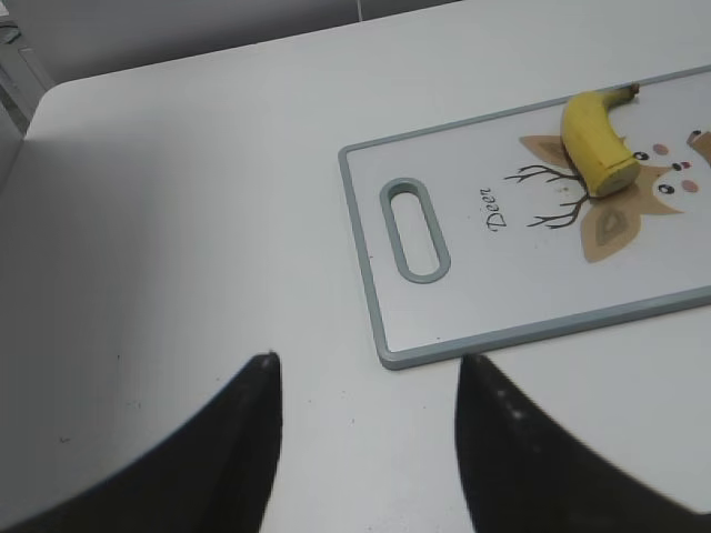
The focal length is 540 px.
Q: how far is the point at (638, 438) from the point at (329, 505) in real life
A. 7 inches
B. 3 inches
C. 11 inches
D. 5 inches
A: A.
Q: what depth is the point at (271, 113) at
A. 12 inches
B. 40 inches
C. 6 inches
D. 21 inches
A: D.
Q: Give the depth of the point at (77, 251) relative to the camera.
A. 40 inches
B. 18 inches
C. 12 inches
D. 27 inches
A: B.
Q: depth from camera for the point at (620, 374)
A. 13 inches
B. 19 inches
C. 10 inches
A: A.
Q: Check: the point at (427, 301) nearer than 35 inches to camera?
A. No
B. Yes
A: B.
Q: How far off is the point at (400, 462) from whoever took this picture?
A. 13 inches
B. 26 inches
C. 104 inches
D. 52 inches
A: A.
Q: Checking: how far is the point at (638, 438) from my camera right now?
A. 23 inches
B. 13 inches
C. 4 inches
D. 7 inches
A: B.
